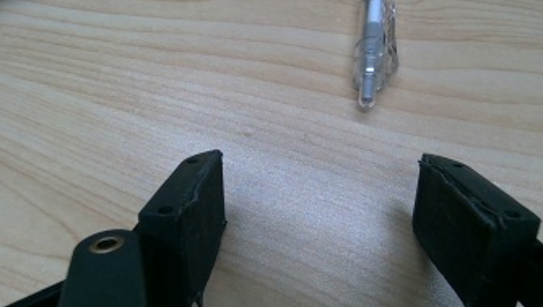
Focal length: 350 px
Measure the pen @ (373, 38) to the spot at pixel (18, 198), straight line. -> around 13 cm
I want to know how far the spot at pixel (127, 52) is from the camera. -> around 15 cm
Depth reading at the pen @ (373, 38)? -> around 13 cm
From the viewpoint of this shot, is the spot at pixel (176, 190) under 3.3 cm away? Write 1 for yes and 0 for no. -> 0
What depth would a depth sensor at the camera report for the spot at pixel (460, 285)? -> around 7 cm
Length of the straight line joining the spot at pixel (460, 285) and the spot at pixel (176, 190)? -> around 6 cm
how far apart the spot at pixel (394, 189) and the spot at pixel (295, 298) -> around 5 cm
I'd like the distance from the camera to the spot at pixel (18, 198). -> around 11 cm
